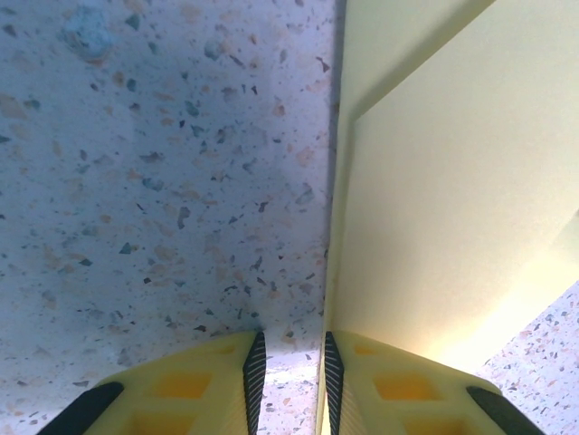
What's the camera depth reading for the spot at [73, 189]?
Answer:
From where the picture was taken, the spot at [73, 189] is about 2.7 inches away.
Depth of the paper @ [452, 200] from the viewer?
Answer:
The paper @ [452, 200] sits 3.6 inches from the camera.
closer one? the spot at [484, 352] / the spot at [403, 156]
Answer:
Of the spot at [484, 352] and the spot at [403, 156], nearest the camera position is the spot at [403, 156].
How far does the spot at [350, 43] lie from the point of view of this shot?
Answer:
The image puts the spot at [350, 43] at a depth of 2.8 inches.
